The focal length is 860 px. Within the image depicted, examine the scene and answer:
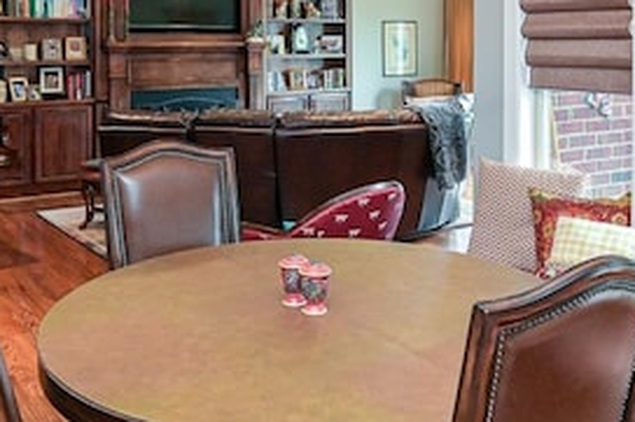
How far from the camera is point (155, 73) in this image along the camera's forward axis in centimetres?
864

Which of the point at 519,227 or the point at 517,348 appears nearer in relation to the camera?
the point at 517,348

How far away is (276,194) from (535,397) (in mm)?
4332

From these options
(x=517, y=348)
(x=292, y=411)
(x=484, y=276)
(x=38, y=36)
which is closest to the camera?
(x=517, y=348)

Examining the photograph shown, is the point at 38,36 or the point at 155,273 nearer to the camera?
the point at 155,273

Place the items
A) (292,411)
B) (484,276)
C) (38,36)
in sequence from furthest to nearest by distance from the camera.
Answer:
1. (38,36)
2. (484,276)
3. (292,411)

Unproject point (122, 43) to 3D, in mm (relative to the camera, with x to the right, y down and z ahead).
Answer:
(-1875, -1629, 8277)

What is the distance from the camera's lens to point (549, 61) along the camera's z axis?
363 centimetres

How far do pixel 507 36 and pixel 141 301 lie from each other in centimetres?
232

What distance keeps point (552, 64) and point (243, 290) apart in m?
2.00

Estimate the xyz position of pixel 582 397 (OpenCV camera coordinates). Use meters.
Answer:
(0.44, 0.31, 1.44)

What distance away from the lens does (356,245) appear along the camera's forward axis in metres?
2.77

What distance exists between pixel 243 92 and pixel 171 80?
853 millimetres

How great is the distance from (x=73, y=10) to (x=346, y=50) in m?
3.29

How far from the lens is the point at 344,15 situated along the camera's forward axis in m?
10.0

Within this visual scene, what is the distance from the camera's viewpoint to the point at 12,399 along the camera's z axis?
1454mm

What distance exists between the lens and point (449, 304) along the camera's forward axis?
83.8 inches

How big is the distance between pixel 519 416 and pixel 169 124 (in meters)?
4.51

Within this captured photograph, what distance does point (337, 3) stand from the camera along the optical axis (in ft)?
33.0

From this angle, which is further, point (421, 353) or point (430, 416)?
point (421, 353)

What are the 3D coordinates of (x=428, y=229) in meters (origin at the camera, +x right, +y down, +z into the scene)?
(0.82, 0.13, 6.33)

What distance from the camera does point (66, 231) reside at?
21.4 ft

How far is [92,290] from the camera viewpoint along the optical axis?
2.28 meters
